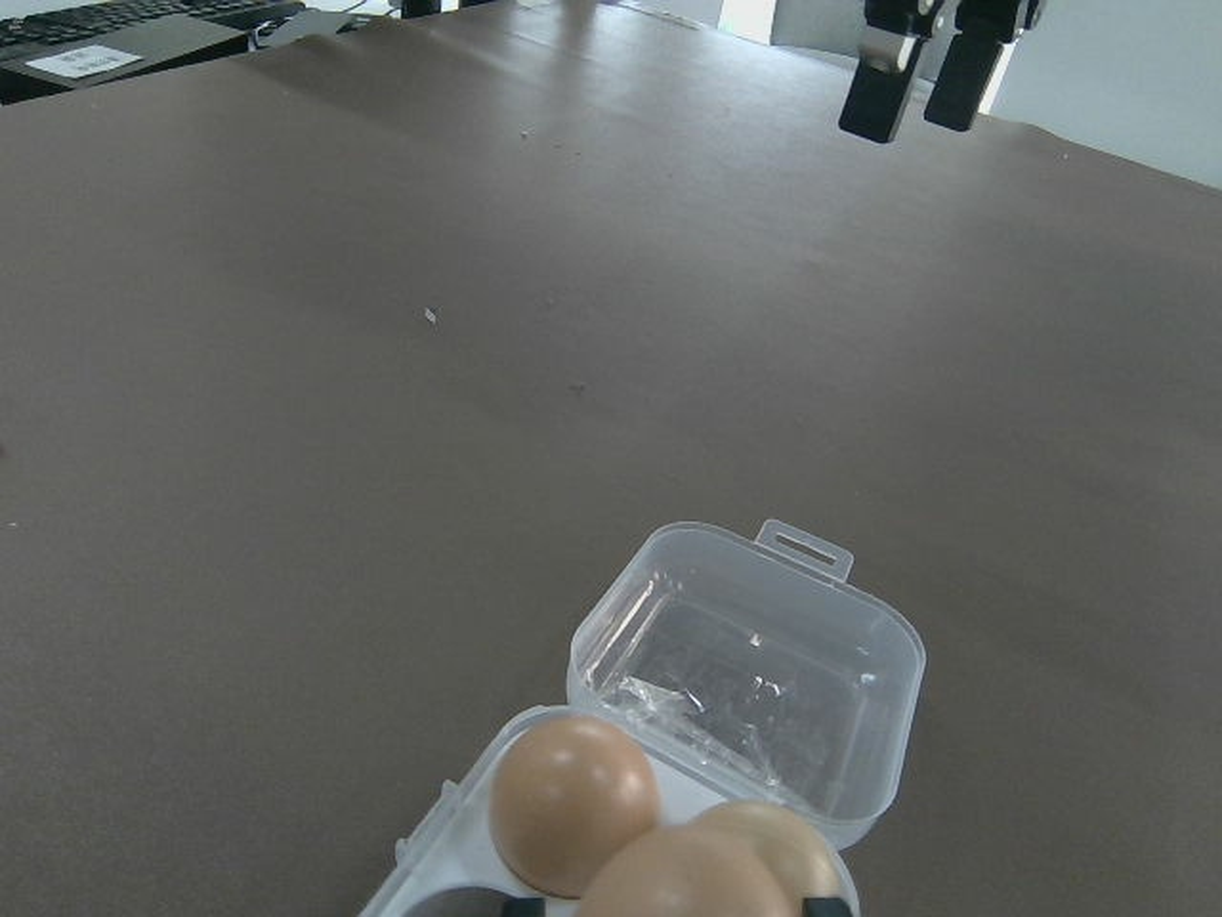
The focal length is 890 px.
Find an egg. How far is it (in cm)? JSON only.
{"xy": [575, 784], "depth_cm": 20.1}
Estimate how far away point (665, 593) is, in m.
0.326
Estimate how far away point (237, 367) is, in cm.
39.6
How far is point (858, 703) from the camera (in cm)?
30.6
